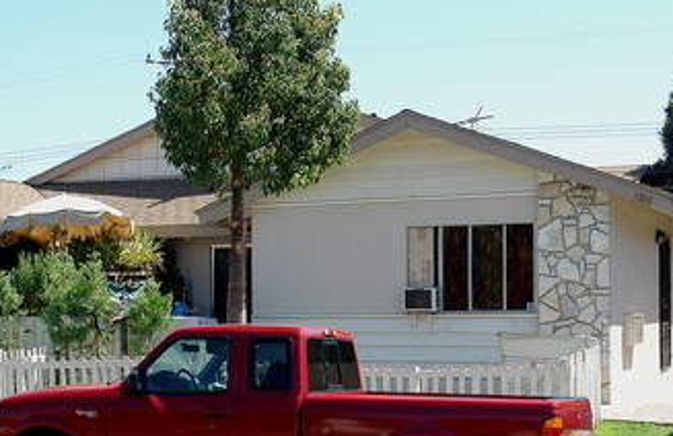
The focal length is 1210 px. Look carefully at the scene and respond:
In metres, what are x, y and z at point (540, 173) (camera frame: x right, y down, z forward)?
(2.96, -0.64, 18.09)

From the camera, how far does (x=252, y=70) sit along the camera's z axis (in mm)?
14455

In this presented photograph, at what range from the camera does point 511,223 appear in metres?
18.2

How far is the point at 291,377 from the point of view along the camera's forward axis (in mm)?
9898

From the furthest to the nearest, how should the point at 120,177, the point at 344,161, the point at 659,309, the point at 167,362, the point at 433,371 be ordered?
the point at 120,177 → the point at 659,309 → the point at 344,161 → the point at 433,371 → the point at 167,362

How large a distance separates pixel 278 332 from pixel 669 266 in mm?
14403

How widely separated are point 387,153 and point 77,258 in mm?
5577

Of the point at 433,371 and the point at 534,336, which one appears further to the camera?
the point at 534,336

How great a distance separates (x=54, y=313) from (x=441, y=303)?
19.2 feet

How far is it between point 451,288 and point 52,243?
22.1 feet

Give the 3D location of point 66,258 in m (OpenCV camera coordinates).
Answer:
(-4.15, 0.61, 18.42)

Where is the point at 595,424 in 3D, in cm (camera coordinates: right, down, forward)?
(335, 268, 1591)

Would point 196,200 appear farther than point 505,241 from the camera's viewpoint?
Yes

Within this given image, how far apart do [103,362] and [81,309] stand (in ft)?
5.28

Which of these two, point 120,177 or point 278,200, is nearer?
point 278,200

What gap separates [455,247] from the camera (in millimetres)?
18589

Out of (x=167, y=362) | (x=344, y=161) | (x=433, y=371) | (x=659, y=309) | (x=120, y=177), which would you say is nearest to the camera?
(x=167, y=362)

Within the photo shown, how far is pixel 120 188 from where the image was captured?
26111mm

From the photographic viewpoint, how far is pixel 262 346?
1003 centimetres

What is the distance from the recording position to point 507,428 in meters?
9.26

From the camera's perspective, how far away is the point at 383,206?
744 inches

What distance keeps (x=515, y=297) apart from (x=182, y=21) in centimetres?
702

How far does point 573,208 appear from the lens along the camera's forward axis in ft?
58.5
